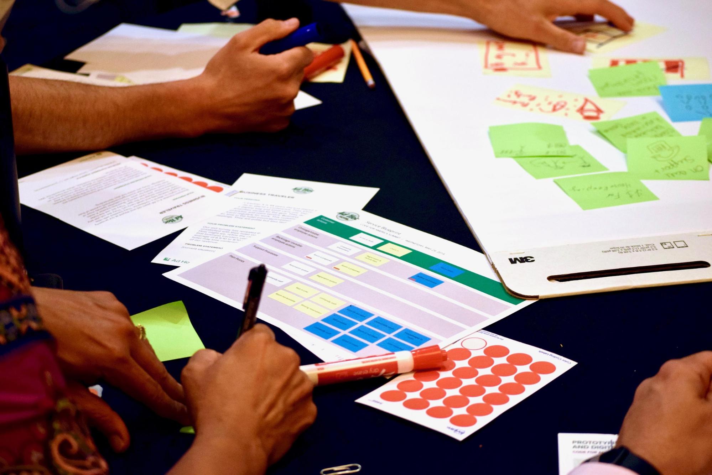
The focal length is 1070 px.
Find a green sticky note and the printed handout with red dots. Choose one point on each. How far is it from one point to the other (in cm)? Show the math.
Green sticky note: at (605, 189), depth ~ 107.3 cm
Printed handout with red dots: at (469, 383), depth ~ 83.6 cm
Offset in the image plane ~ 22.8 cm
Depth offset = 107.3 - 83.6 = 23.7 cm
Straight-line distance = sqrt(offset in the image plane**2 + depth offset**2) = sqrt(22.8**2 + 23.7**2) = 32.9 cm
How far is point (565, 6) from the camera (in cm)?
143.5
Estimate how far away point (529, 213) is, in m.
1.040
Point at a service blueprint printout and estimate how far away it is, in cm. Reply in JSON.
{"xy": [358, 285], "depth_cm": 94.1}
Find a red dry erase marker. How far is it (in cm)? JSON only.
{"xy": [376, 366], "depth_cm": 83.5}
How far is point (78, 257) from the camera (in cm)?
100.4
